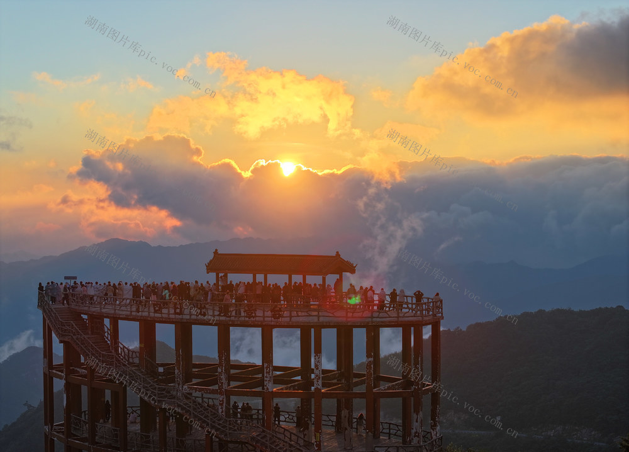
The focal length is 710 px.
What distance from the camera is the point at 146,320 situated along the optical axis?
50.3m

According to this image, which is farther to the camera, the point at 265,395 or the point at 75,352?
the point at 75,352

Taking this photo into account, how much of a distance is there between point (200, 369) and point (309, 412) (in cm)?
987

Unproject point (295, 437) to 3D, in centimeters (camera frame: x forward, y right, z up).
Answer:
(5231, -137, -1556)

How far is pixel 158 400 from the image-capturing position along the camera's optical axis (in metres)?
46.7

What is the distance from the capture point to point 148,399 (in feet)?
155

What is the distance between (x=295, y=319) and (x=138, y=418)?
2460cm

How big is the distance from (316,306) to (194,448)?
12.9 metres

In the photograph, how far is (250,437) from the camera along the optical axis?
147ft

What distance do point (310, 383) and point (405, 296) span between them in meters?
10.9

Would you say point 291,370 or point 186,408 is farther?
point 291,370

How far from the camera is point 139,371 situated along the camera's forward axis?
50.3m

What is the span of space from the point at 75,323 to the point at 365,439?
23.2m

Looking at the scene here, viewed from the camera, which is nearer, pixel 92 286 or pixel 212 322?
pixel 212 322

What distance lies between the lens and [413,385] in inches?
1913

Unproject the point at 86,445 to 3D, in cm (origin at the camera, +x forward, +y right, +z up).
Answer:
(5234, -1682, -1617)

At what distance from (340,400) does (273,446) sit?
11476mm

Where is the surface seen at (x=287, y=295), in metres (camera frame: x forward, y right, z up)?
(46.69, -1.76, -4.57)

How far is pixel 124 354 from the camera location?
5050cm

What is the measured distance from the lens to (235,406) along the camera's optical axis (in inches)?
2104

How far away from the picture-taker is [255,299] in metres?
48.4
